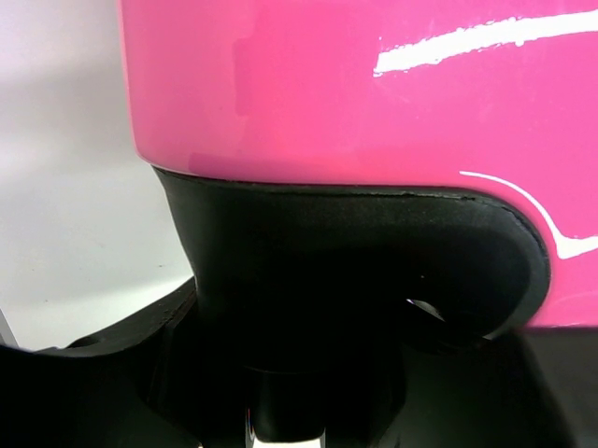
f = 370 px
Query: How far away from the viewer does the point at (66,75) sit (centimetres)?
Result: 21.6 cm.
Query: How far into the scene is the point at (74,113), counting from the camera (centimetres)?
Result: 22.4 cm.
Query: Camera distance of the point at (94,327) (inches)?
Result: 10.9 in.
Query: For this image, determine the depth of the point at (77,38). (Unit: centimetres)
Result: 21.1 cm.
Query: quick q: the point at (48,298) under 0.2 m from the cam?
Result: No.
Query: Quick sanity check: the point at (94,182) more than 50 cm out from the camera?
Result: No.
